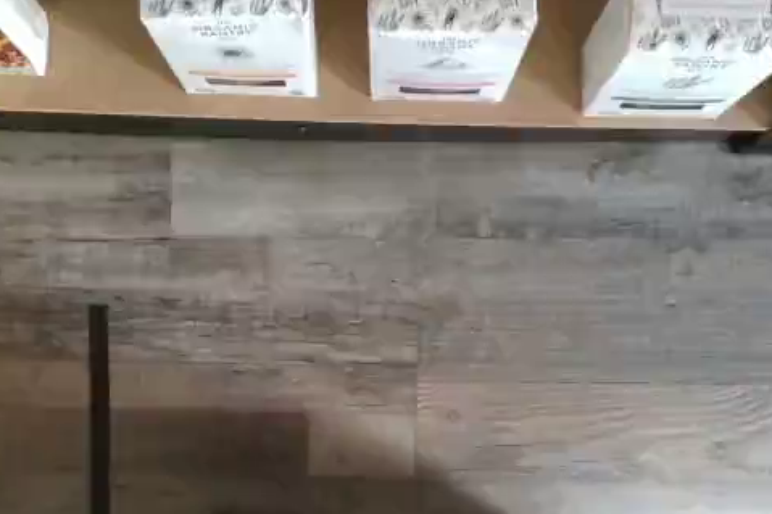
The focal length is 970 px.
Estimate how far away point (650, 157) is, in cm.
95.7
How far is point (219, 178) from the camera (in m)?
0.967
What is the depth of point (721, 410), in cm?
95.4
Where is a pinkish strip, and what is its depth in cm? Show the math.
Position in the image: (450, 41)
Endpoints: (369, 44), (527, 44)
Size in pixels = 527 - 369 = 158 px
True size ≈ 11.8 cm
Distance from the camera = focal length * true size / size in pixels = 970 * 11.8 / 158 = 72.4 cm
